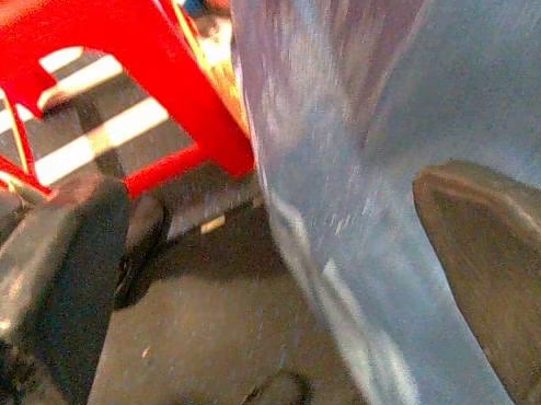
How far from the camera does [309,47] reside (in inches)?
8.99

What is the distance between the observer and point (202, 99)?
1.708ft

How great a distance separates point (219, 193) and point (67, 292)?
0.668m

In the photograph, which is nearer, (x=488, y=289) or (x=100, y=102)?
(x=488, y=289)

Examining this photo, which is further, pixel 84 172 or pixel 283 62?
pixel 84 172

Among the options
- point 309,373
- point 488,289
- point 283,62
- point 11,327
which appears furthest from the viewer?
point 309,373

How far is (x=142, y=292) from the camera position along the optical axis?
0.720 m

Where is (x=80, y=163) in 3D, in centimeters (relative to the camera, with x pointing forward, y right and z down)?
(78.8, -34.8, -7.1)

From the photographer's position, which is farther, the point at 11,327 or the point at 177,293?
the point at 177,293

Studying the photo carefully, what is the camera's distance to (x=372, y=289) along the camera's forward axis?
259mm

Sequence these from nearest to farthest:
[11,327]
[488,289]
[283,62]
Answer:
1. [11,327]
2. [488,289]
3. [283,62]

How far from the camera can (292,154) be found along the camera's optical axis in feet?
0.985

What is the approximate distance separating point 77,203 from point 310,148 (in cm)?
20.7

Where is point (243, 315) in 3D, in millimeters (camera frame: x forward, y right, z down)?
(679, -41, 171)

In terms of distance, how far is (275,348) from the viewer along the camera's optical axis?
2.167 ft

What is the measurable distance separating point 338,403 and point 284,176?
43.3 centimetres

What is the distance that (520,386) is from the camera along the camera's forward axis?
7.6 centimetres

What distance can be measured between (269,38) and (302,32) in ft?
0.174

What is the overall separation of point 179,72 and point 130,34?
7.9cm

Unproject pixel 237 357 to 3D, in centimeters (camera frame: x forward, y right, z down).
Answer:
(66.9, -5.0, 22.9)

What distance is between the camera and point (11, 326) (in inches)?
2.18

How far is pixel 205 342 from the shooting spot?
2.239ft
